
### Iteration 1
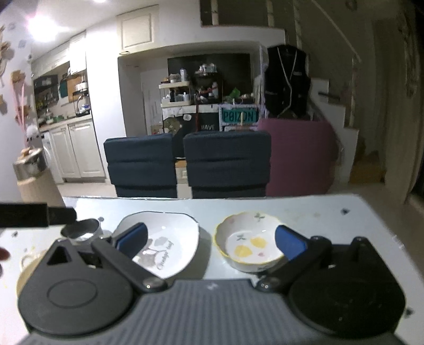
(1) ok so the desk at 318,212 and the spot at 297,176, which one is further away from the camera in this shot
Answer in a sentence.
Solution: From the camera's viewpoint, the farther of the desk at 318,212 and the spot at 297,176 is the spot at 297,176.
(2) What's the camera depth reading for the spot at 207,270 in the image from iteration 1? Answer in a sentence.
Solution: The depth of the spot at 207,270 in the image from iteration 1 is 355 mm.

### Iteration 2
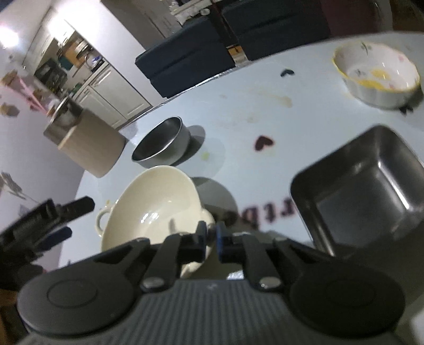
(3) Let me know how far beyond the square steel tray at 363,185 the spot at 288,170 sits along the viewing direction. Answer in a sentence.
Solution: The depth gap between the square steel tray at 363,185 and the farther spot at 288,170 is 62 mm.
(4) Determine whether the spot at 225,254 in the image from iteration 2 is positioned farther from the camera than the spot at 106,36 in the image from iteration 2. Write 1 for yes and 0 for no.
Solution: 0
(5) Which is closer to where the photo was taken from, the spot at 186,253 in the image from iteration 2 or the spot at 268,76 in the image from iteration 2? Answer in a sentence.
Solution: Of the spot at 186,253 in the image from iteration 2 and the spot at 268,76 in the image from iteration 2, the lower depth value goes to the spot at 186,253 in the image from iteration 2.

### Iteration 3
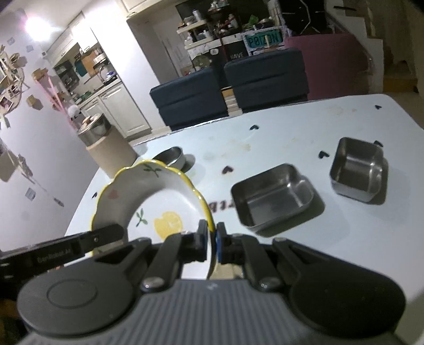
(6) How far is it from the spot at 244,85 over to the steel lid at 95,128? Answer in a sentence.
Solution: The vector from the spot at 244,85 to the steel lid at 95,128 has a length of 715 mm.
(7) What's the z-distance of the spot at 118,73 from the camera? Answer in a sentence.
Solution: The spot at 118,73 appears at a camera distance of 1937 mm.
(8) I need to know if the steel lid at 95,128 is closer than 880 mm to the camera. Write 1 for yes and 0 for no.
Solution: 1
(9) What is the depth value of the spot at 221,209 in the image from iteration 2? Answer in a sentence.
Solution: Along the camera's viewing axis, the spot at 221,209 in the image from iteration 2 is 260 mm out.
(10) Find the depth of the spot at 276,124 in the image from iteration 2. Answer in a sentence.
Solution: The camera sees the spot at 276,124 in the image from iteration 2 at a depth of 281 mm.

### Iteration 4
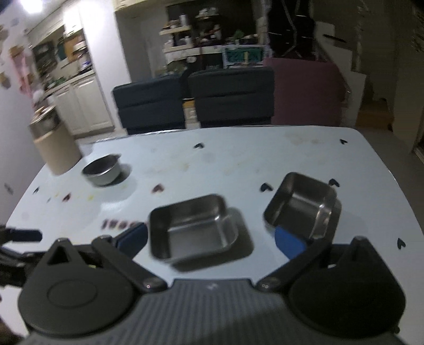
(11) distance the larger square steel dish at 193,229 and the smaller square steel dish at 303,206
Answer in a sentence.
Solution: The distance from the larger square steel dish at 193,229 to the smaller square steel dish at 303,206 is 212 mm.

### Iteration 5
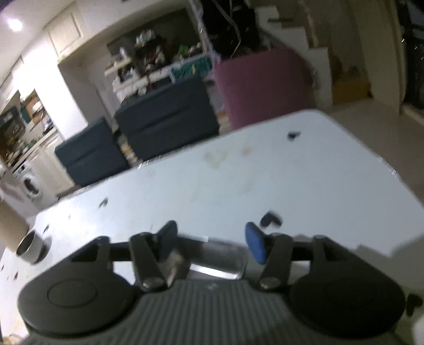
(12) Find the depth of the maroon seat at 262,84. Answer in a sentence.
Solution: In camera coordinates, the maroon seat at 262,84 has a depth of 1511 mm.
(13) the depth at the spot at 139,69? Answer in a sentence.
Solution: The spot at 139,69 has a depth from the camera of 1661 mm.
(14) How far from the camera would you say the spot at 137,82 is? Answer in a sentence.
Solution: Relative to the camera, the spot at 137,82 sits at a depth of 1710 mm.
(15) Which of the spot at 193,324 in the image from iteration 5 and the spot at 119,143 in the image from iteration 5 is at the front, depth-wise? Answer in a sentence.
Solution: Measured from the camera, the closer of the spot at 193,324 in the image from iteration 5 and the spot at 119,143 in the image from iteration 5 is the spot at 193,324 in the image from iteration 5.
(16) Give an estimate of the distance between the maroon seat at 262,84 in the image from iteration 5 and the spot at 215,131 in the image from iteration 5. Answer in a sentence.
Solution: Measured in 3D, the distance from the maroon seat at 262,84 in the image from iteration 5 to the spot at 215,131 in the image from iteration 5 is 1022 mm.
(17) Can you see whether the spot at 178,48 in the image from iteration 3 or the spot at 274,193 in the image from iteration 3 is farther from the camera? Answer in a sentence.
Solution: Ranking the spot at 178,48 in the image from iteration 3 and the spot at 274,193 in the image from iteration 3 by depth, the farther comes out as the spot at 178,48 in the image from iteration 3.
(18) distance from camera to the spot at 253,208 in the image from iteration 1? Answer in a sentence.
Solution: The camera's distance to the spot at 253,208 in the image from iteration 1 comes out to 527 mm.
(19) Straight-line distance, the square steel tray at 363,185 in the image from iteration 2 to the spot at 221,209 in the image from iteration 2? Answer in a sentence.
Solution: As the crow flies, the square steel tray at 363,185 in the image from iteration 2 to the spot at 221,209 in the image from iteration 2 is 182 mm.
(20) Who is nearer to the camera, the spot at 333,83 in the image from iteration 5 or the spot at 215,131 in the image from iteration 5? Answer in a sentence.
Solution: When the spot at 333,83 in the image from iteration 5 and the spot at 215,131 in the image from iteration 5 are compared by distance to the camera, the closer is the spot at 215,131 in the image from iteration 5.
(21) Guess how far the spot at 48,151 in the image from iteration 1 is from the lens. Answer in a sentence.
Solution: The camera sees the spot at 48,151 in the image from iteration 1 at a depth of 2207 mm.
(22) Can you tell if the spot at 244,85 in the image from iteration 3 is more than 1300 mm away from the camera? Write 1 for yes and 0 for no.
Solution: 0
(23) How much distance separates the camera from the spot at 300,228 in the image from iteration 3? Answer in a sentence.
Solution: Judging by eye, the spot at 300,228 in the image from iteration 3 is 328 mm from the camera.
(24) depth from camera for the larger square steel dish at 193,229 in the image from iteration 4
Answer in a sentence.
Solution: The camera depth at the larger square steel dish at 193,229 in the image from iteration 4 is 345 mm.
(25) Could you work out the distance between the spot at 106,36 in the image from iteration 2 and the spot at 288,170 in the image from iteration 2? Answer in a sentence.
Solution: The direct distance between the spot at 106,36 in the image from iteration 2 and the spot at 288,170 in the image from iteration 2 works out to 2217 mm.
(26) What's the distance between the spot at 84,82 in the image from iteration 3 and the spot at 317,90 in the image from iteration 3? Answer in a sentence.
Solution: The Euclidean distance from the spot at 84,82 in the image from iteration 3 to the spot at 317,90 in the image from iteration 3 measures 3400 mm.
